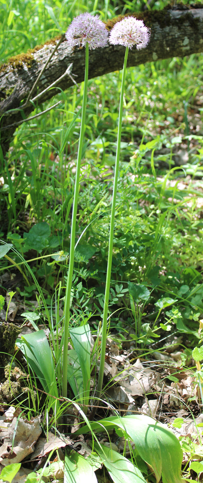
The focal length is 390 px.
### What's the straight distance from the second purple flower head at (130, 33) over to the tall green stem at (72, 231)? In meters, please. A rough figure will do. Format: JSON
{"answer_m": 0.34}

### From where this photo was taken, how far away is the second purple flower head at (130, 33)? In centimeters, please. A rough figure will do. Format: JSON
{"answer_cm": 64}

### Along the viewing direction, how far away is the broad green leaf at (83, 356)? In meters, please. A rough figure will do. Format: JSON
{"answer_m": 0.76}

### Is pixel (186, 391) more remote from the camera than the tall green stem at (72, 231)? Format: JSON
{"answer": true}

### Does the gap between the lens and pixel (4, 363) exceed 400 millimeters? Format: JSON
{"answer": true}

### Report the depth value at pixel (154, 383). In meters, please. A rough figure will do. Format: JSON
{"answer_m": 0.92}

